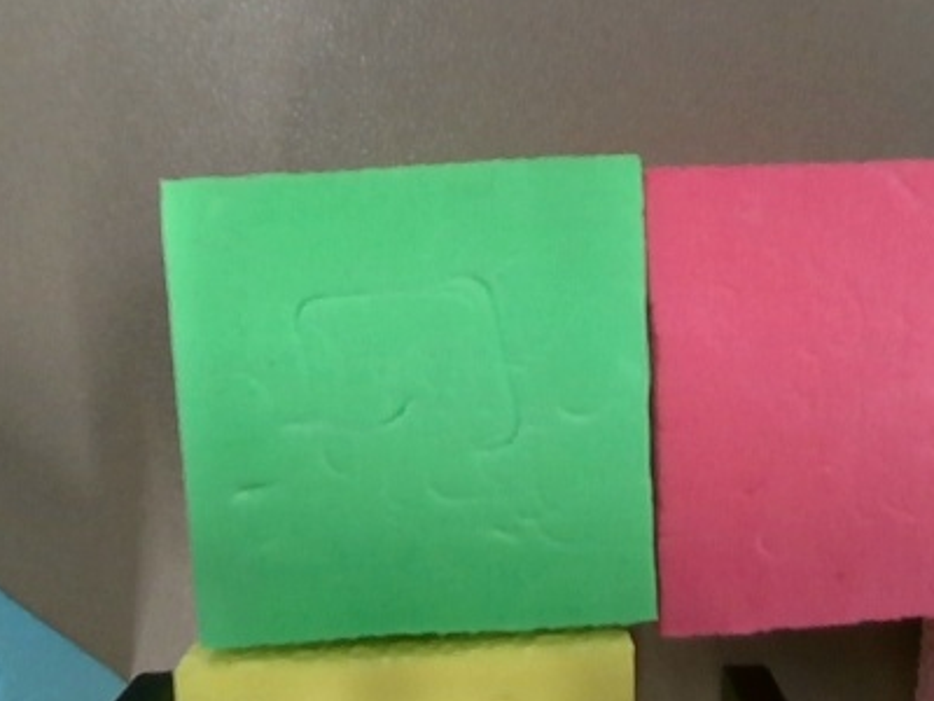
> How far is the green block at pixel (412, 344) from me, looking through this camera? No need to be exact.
4 inches
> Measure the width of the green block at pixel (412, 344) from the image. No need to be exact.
2 inches
